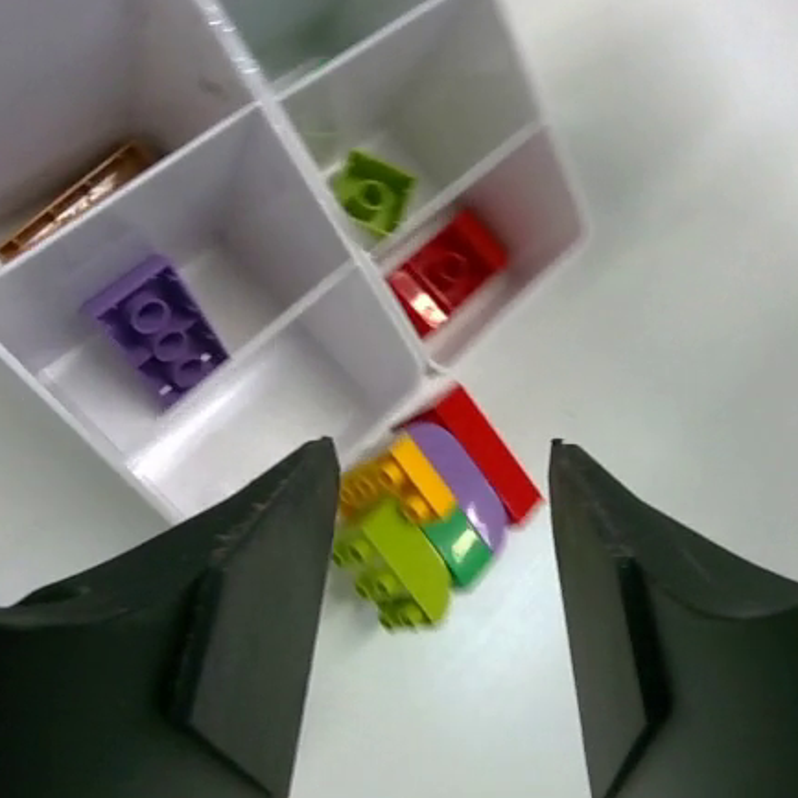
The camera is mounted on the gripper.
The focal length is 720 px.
Swiping on a touchscreen showing this image from the lime green brick located at (402, 575) straight over to the purple lego located at (148, 312), would the swipe go left or right? left
Which way does the lime green brick located at (402, 575) slide in the picture if it's pulled toward the purple lego located at (148, 312), left or right? left
After rotating the image 180 degrees, would the lime green brick located at (402, 575) be shown higher than the purple lego located at (148, 312)? yes
